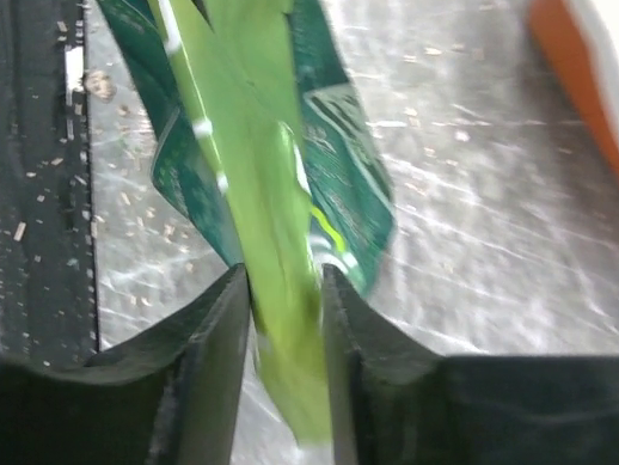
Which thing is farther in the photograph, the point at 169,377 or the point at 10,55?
the point at 10,55

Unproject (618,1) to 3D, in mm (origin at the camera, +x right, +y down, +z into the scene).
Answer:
(148, -111, 222)

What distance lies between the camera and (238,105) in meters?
0.138

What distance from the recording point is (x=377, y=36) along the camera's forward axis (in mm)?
321

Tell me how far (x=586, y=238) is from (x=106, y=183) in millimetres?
343

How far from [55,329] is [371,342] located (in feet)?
0.938

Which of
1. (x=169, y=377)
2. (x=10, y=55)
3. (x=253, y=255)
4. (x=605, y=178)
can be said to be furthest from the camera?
(x=605, y=178)

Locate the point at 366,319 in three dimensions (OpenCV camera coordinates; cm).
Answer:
(1.2, 1.8, 9.9)

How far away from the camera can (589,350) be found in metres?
0.354

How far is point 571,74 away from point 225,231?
263 millimetres

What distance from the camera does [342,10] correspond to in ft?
1.039

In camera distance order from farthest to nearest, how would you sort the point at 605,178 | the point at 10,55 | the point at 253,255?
the point at 605,178 > the point at 10,55 > the point at 253,255

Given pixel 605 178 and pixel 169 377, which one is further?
pixel 605 178

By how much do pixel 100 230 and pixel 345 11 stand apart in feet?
0.727

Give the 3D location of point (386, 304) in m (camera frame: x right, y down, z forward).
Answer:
(0.054, 0.050, 0.333)

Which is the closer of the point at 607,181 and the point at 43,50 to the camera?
the point at 43,50

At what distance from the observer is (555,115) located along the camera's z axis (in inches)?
13.37

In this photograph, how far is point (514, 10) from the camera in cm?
33.1

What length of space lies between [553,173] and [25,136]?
36.5 cm

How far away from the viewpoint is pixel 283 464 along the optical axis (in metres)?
0.332

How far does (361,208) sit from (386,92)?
136 mm

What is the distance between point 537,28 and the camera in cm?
31.9

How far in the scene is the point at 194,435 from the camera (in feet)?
0.248
